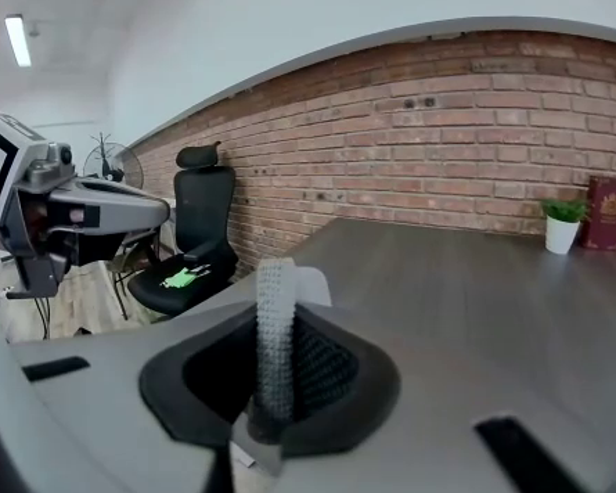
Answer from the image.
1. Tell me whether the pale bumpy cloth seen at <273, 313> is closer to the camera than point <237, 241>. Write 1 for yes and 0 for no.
1
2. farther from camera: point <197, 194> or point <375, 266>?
point <197, 194>
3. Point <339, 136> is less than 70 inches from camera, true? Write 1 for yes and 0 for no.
1
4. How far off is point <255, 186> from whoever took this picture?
about 45.0 inches
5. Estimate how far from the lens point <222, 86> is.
about 32.7 inches
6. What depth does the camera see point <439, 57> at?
about 18.8 inches
